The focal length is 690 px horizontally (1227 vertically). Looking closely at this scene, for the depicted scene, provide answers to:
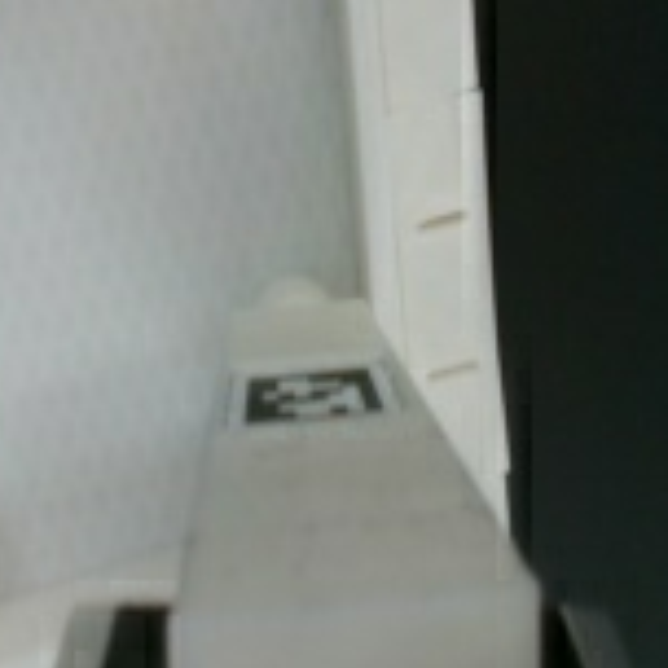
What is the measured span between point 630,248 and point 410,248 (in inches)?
2.78

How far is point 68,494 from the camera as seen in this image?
7.24 inches

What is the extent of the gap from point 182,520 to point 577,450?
0.109m

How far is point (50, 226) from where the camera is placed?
0.177 m

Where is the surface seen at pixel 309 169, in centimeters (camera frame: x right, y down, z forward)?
(-0.6, -2.4, 18.1)

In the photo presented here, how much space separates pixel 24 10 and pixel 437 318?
0.368ft

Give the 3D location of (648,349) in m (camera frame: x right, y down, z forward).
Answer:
(0.085, 0.002, 0.196)

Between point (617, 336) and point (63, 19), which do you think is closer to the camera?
point (63, 19)

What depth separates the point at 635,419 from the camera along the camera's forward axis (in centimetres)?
19.7

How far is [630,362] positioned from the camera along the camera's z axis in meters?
0.196

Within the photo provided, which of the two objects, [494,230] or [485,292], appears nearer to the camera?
[485,292]

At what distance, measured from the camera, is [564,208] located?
0.624 feet

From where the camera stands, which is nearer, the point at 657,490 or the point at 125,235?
the point at 125,235

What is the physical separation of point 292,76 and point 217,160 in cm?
2.3

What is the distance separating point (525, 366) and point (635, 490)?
0.037 meters

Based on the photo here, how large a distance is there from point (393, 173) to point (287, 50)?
3.8cm

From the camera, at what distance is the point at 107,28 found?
0.570 ft

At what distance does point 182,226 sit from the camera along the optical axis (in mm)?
180

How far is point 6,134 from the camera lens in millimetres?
174

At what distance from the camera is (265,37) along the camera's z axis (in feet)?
0.582

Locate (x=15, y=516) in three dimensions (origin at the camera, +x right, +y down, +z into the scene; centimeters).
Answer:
(-8.5, 2.8, 18.3)
